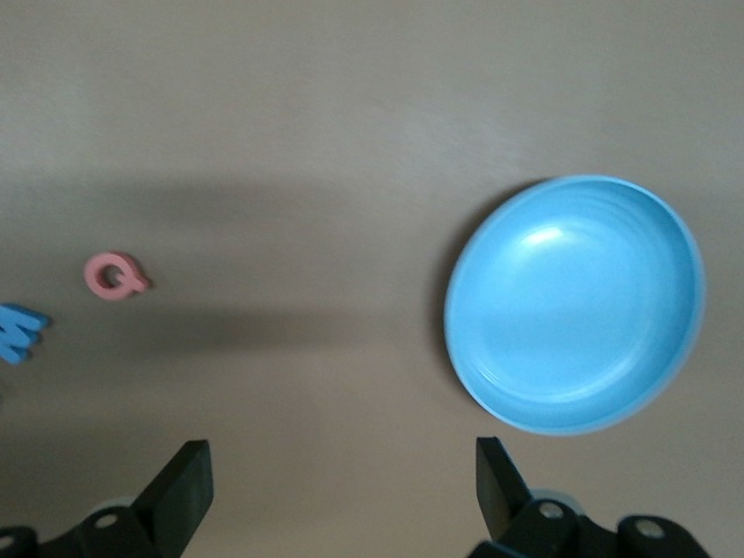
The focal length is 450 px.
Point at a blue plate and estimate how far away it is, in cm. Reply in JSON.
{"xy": [577, 290], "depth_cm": 35.0}
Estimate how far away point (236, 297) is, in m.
0.327
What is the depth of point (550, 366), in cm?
36.2
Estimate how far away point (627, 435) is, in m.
0.389
